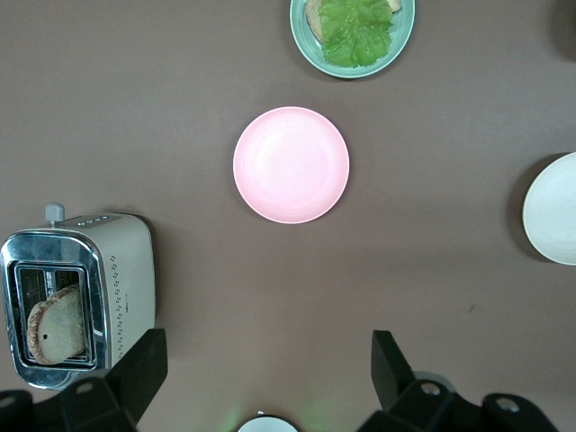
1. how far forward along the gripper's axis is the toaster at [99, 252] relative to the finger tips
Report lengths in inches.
about 13 inches
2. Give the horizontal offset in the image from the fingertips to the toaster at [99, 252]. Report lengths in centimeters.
26 centimeters to the left
